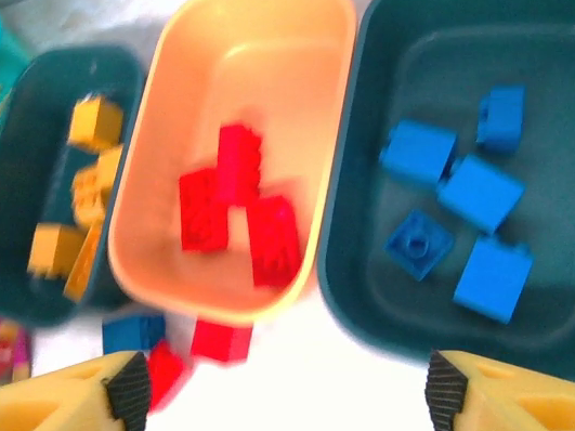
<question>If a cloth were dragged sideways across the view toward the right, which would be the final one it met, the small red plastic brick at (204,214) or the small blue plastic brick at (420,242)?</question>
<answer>the small blue plastic brick</answer>
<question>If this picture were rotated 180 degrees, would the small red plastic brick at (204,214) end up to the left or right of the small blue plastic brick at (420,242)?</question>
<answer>right</answer>
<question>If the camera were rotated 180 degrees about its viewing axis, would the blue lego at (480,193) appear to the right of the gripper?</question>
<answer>no</answer>
